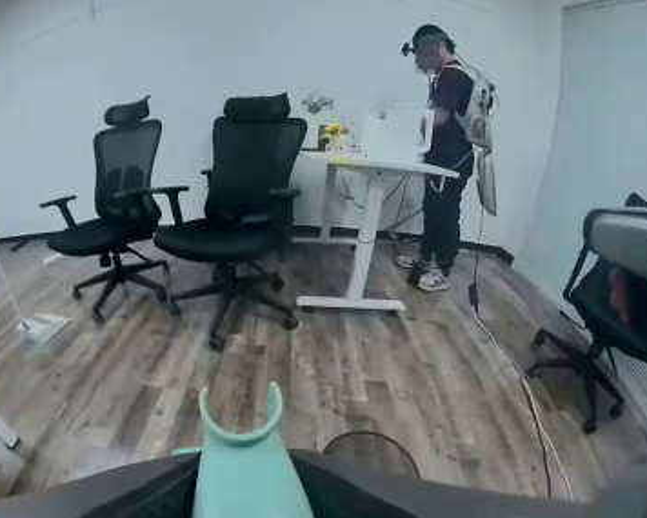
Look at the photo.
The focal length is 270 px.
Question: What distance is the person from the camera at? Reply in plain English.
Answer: It's about 1.78 meters away.

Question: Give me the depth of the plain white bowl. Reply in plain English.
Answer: I can't see the plain white bowl here.

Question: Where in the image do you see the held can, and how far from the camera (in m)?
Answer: I don't see the held can anywhere in the frame.

